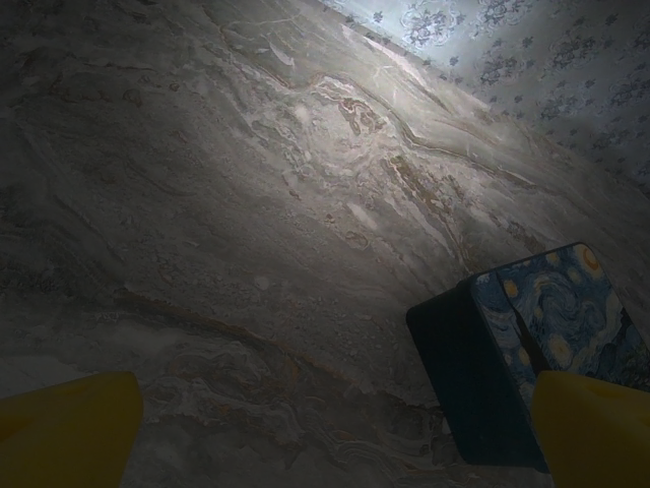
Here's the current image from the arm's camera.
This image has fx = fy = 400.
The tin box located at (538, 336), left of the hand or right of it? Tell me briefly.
Looks like right.
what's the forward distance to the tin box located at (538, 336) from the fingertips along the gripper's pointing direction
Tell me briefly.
Something like 152 millimeters.
